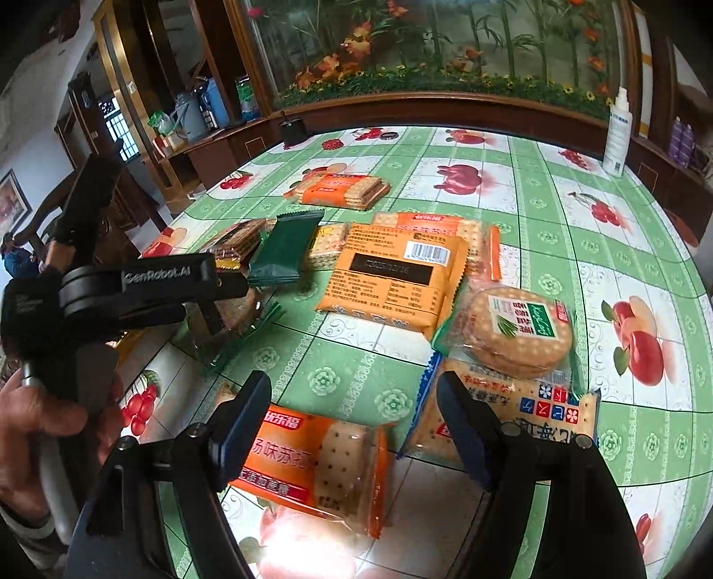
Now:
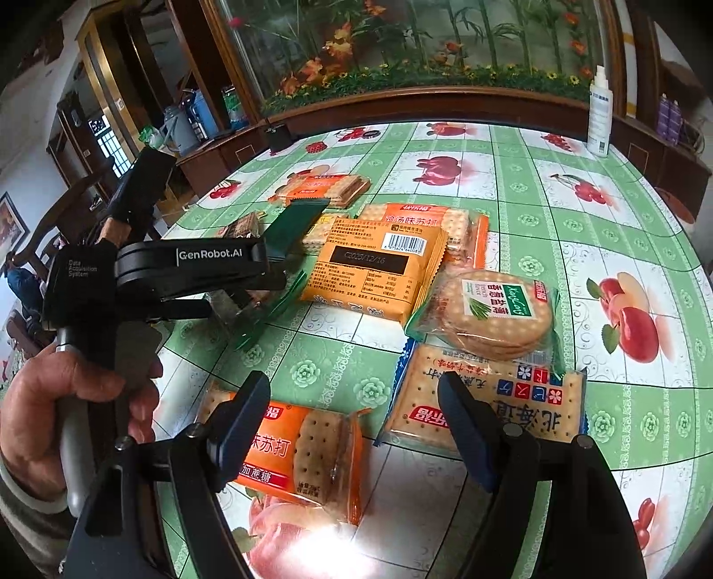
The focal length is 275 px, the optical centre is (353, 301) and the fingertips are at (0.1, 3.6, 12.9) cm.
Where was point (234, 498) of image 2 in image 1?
[244, 507]
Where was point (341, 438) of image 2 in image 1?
[364, 451]
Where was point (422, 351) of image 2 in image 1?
[448, 365]
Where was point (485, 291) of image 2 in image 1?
[511, 309]
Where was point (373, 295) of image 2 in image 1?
[398, 307]
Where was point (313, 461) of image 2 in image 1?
[335, 474]
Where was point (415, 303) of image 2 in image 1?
[440, 316]
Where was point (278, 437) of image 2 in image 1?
[298, 449]
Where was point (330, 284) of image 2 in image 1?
[350, 293]
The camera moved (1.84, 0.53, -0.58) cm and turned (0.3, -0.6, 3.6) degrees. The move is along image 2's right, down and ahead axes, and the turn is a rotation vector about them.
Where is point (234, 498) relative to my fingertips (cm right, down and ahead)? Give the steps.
Same point in image 1: (244, 507)
Lens distortion: too large to triangulate
Estimated depth: about 12.9 cm
Right of the camera: about -7.5 cm
Down from the camera: about 12.6 cm
Offset = (right, down, depth) - fingertips = (-7.5, 12.6, 12.9) - (0.1, 3.6, 12.9) = (-7.6, 9.0, 0.0) cm
Would closing now pinch that exact spot? no
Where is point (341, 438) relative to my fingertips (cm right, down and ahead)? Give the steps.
Same point in image 1: (364, 451)
Lens distortion: too large to triangulate
Estimated depth: about 13.1 cm
Right of the camera: about -0.6 cm
Down from the camera: about 7.2 cm
Offset = (right, down, depth) - fingertips = (-0.6, 7.2, 13.1) - (0.1, 3.6, 12.9) = (-0.7, 3.6, 0.2) cm
Would closing now pinch that exact spot? no
